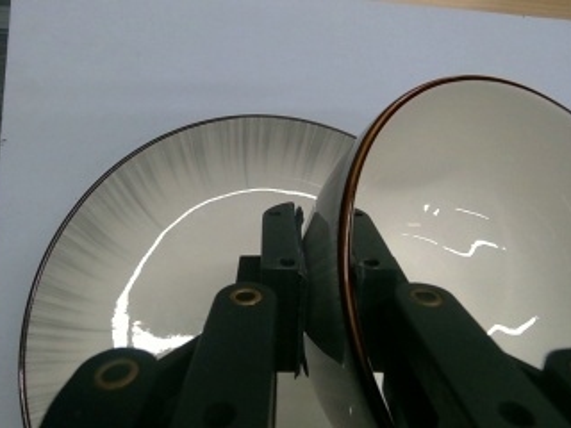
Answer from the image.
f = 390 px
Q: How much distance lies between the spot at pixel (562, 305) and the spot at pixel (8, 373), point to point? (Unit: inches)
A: 7.7
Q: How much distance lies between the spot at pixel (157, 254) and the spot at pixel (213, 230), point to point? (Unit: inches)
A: 1.0
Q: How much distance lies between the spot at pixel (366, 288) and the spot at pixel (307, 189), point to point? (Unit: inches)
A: 4.8
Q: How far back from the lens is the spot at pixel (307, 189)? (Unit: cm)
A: 19.1
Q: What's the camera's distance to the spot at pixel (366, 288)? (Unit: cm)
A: 7.3
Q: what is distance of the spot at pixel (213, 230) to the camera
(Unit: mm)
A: 172
